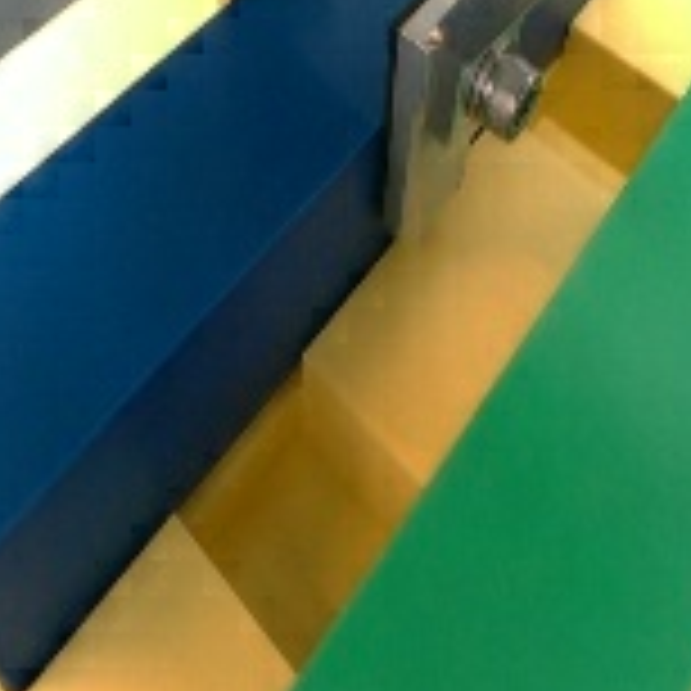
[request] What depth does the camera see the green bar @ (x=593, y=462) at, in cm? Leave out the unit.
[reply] 10.3
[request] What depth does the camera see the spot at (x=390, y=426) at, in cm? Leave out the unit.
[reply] 13.4
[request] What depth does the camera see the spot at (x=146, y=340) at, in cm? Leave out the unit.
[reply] 9.9
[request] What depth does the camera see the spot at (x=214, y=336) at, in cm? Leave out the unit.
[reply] 10.6
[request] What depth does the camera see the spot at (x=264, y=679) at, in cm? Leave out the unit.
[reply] 11.5
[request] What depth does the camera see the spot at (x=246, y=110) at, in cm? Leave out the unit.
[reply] 11.8
